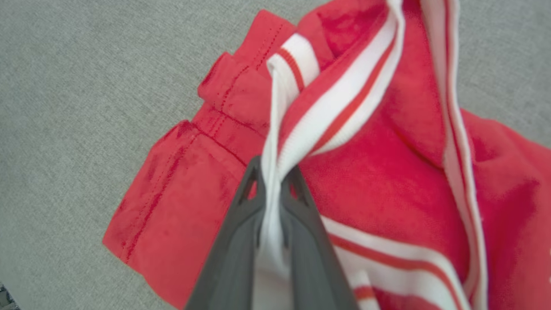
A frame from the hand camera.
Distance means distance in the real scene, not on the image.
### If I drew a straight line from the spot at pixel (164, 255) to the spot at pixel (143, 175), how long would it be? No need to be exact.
4cm

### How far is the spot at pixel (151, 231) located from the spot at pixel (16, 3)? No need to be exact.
24cm

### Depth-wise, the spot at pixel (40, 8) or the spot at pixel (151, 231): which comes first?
The spot at pixel (151, 231)

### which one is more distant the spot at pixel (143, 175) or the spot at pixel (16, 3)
The spot at pixel (16, 3)

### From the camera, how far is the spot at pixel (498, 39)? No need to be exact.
16cm

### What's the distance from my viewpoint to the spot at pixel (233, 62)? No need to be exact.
15cm

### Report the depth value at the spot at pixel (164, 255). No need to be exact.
14cm

